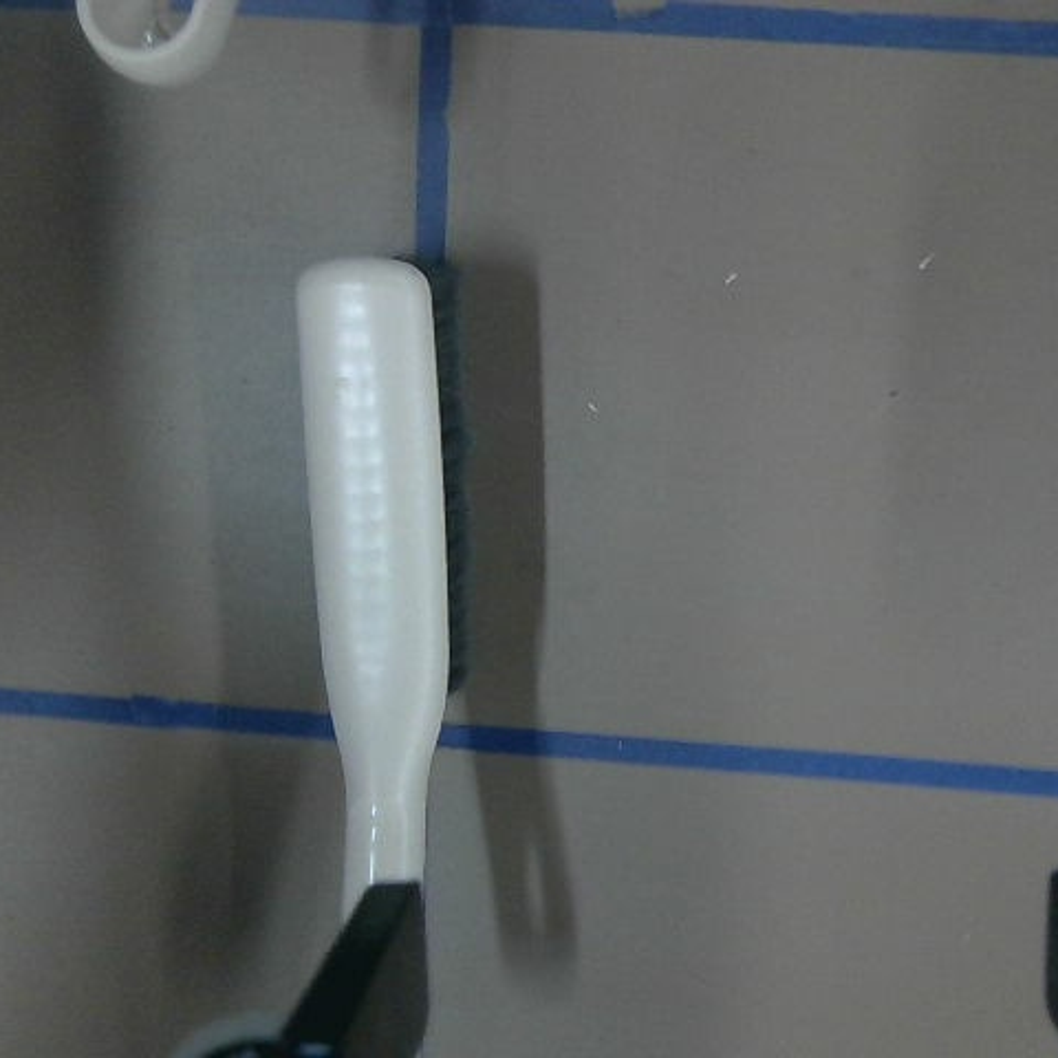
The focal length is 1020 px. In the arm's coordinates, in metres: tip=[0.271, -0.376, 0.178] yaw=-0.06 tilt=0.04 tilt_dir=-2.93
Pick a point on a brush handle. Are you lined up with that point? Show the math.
Brush handle: at (366, 309)
Spot straight below the gripper: (720, 635)
Offset right in the image ≈ -0.096 m
Offset up in the image ≈ 0.106 m
Image right, in the arm's axes = (cos(yaw), sin(yaw)) = (cos(-0.06), sin(-0.06)) = (0.998, -0.060)
Image up, in the arm's axes = (-sin(yaw), cos(yaw)) = (0.060, 0.998)
Move = offset right · image right + offset up · image up = -0.096 · (0.998, -0.060) + 0.106 · (0.060, 0.998) = (-0.089, 0.112) m
New position = tip + move = (0.271, -0.376) + (-0.089, 0.112) = (0.182, -0.264) m
Length of the move = √((-0.089)² + 0.112²) = 0.143 m
Lined up (within 0.02 m)? 0.143 ≥ 0.02, so no
